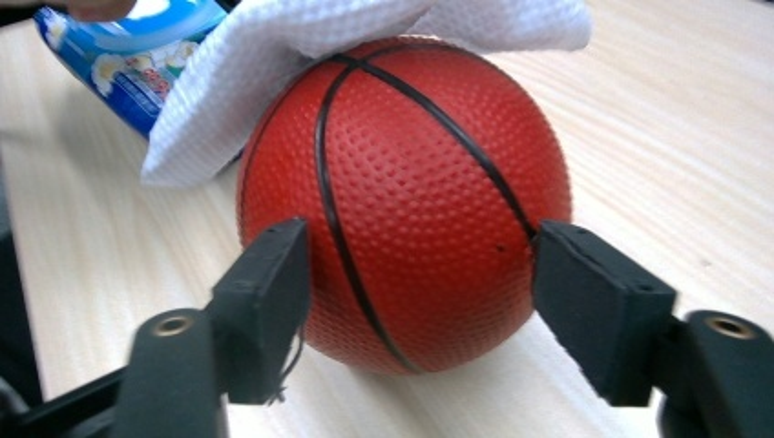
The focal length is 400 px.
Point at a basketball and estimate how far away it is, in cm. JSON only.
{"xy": [402, 150], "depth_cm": 9.2}
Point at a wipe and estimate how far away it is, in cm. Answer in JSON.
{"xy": [274, 35], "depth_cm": 11.8}
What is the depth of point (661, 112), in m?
0.279
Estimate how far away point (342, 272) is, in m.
0.094
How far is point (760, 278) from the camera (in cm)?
20.1
